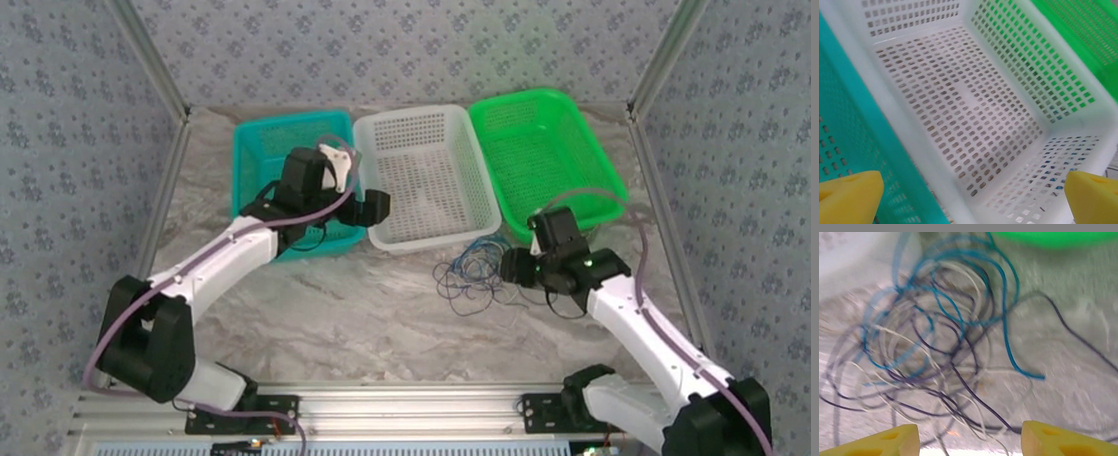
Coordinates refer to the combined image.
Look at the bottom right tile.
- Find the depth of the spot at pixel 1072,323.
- 17.3 cm
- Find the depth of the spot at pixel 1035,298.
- 18.1 cm
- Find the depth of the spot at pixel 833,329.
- 23.0 cm
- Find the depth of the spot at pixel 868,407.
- 21.7 cm
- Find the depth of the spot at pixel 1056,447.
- 6.8 cm
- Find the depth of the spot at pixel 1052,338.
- 17.7 cm
